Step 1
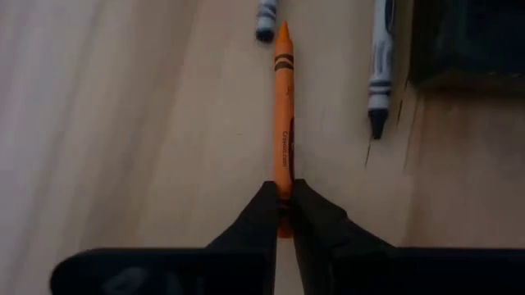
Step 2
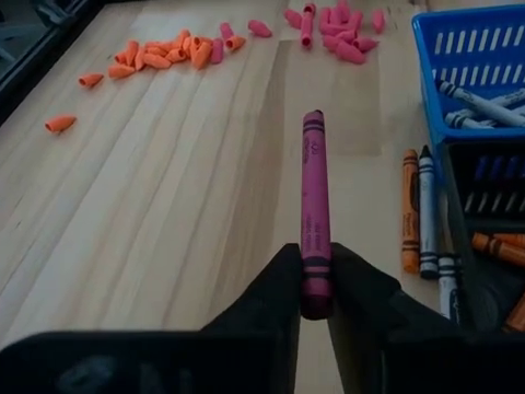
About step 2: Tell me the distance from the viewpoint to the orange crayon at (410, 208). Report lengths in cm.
19.4 cm.
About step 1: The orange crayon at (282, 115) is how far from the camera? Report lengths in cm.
10.9 cm.
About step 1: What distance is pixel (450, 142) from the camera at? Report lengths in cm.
11.3 cm.
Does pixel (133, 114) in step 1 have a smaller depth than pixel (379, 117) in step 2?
Yes.
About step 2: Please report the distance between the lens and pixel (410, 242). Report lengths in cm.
18.2 cm.
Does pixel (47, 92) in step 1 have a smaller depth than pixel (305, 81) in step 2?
Yes.
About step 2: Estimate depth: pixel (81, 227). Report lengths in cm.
24.6 cm.
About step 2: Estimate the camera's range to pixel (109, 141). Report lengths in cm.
29.7 cm.
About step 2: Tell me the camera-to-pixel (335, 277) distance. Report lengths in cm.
8.7 cm.
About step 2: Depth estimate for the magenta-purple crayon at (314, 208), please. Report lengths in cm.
10.3 cm.
